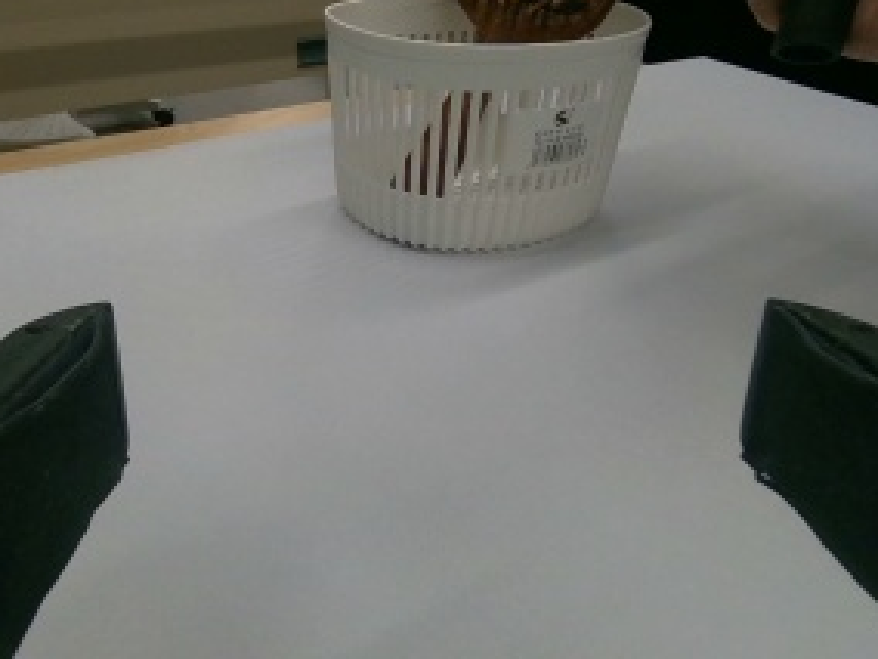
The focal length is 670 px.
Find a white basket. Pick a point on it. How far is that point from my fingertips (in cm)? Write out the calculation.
Where the fingertips would meet: at (416, 332), depth ≈ 11.4 cm
White basket: at (474, 125), depth ≈ 29.1 cm
Forward = object depth − fingertip depth = 29.1 − 11.4 = 17.7 cm
Right of the fingertips ≈ 4.0 cm
Down from the fingertips ≈ -7.8 cm
Total distance = √(forward² + right² + down²) = √(17.7² + 4.0² + (-7.8)²) = 19.8 cm
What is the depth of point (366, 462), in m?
0.220
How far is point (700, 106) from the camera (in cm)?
53.2
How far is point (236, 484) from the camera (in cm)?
21.1
